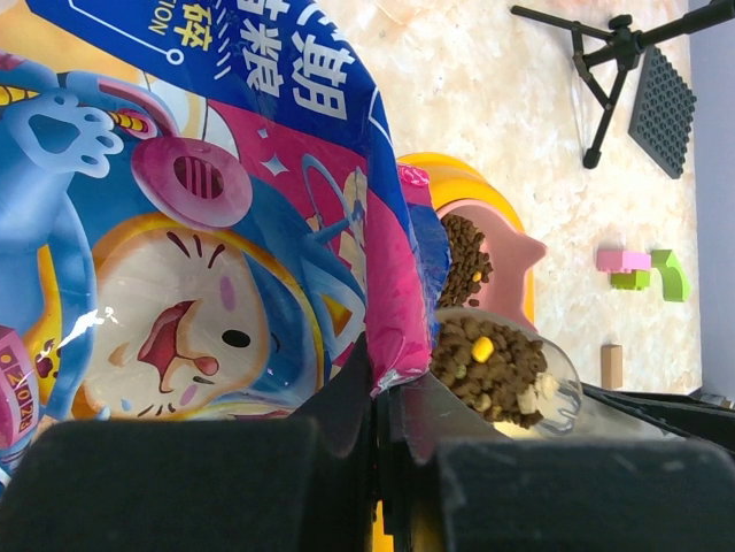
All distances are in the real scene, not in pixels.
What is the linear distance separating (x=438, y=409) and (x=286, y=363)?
0.086m

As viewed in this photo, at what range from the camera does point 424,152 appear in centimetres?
42.6

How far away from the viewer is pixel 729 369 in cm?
76.0

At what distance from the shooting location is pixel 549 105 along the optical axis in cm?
51.9

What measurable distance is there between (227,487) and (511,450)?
19 millimetres

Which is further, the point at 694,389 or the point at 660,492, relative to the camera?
the point at 694,389

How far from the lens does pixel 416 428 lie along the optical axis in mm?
77

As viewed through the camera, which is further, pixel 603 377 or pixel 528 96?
pixel 603 377

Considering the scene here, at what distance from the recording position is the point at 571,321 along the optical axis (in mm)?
549

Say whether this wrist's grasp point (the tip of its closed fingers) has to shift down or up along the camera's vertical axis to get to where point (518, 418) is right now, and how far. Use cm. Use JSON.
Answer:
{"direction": "down", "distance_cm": 4.5}

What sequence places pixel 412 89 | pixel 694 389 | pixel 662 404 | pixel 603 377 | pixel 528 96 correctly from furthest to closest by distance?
1. pixel 694 389
2. pixel 603 377
3. pixel 528 96
4. pixel 412 89
5. pixel 662 404

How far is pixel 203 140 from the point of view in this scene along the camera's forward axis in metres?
0.165

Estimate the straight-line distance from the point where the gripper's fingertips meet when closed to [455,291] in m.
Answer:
0.271

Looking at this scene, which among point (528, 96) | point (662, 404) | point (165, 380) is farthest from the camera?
point (528, 96)

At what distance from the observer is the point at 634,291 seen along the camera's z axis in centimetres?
62.1

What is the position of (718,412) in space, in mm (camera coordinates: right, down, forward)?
(170, 66, 232)

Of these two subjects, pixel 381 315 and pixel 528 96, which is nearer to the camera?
pixel 381 315

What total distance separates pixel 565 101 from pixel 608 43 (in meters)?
0.068

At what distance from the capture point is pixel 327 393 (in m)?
0.096

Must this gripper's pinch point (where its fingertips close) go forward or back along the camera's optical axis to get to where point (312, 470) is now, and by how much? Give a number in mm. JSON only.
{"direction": "back", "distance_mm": 113}

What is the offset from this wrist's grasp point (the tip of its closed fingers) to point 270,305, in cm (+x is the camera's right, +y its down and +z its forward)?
(-3.8, -1.0, 1.6)

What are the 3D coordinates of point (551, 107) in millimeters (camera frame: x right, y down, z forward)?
(197, -180, 521)

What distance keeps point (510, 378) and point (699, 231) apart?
720mm

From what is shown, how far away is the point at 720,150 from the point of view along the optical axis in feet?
2.376

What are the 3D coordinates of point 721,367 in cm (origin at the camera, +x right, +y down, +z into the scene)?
(56.9, 14.7, 76.8)

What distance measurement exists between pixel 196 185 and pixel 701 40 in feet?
2.821

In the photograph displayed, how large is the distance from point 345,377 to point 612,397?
0.220 m
